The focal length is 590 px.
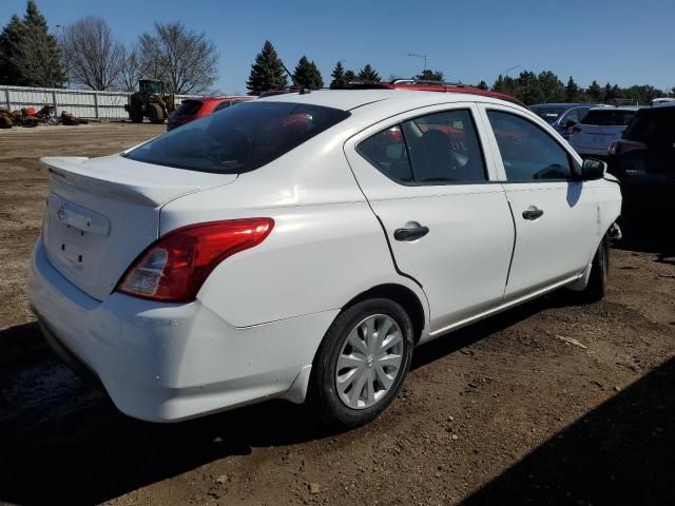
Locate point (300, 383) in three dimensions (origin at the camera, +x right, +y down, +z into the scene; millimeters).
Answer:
(-164, 571, 2586)

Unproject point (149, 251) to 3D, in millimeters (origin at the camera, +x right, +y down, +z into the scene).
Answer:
(-719, -6, 2252)

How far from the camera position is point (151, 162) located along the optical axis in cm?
300

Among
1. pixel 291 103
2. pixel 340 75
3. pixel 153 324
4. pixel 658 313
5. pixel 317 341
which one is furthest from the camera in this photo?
pixel 340 75

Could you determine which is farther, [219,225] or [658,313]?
[658,313]

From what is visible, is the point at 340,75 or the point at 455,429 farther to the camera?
the point at 340,75

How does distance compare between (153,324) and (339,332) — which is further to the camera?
(339,332)

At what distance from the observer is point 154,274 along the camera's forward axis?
2.23 meters

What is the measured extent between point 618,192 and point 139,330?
380cm

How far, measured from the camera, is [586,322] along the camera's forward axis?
4434 millimetres

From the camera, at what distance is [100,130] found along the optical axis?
2994 centimetres

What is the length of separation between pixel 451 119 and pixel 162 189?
176 cm

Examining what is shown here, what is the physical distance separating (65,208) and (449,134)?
2.05 meters

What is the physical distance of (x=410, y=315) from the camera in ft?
10.2

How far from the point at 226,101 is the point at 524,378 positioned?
1365 centimetres

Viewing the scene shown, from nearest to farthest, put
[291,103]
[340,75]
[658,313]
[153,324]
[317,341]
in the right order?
[153,324], [317,341], [291,103], [658,313], [340,75]

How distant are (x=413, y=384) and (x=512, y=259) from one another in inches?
37.2

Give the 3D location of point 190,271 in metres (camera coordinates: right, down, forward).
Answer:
(-0.55, 0.07, 2.21)

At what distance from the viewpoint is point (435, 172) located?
10.5 feet

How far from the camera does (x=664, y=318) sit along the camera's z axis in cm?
454

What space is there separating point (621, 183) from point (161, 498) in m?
6.35

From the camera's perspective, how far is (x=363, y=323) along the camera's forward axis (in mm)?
2787

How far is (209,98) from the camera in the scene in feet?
49.1
